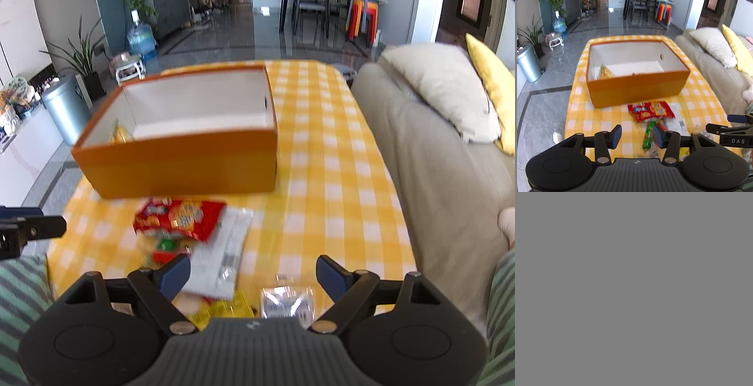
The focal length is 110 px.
measured depth of the red packet at x=650, y=111:
0.306 meters
real distance the green packet at x=648, y=135 to the red packet at x=650, y=111:
0.066 meters
straight-line distance the orange box at x=636, y=87 to the checked worktop at x=694, y=95:
0.247 meters
measured depth of the checked worktop at x=694, y=95:
0.402 meters
closest between point x=624, y=33 and the orange box at x=636, y=87:
the orange box at x=636, y=87
the green packet at x=648, y=135 z-depth:
0.274 meters
point x=675, y=72-point x=677, y=16 closer to camera:
point x=675, y=72
estimated depth of point x=618, y=4:
3.376 meters
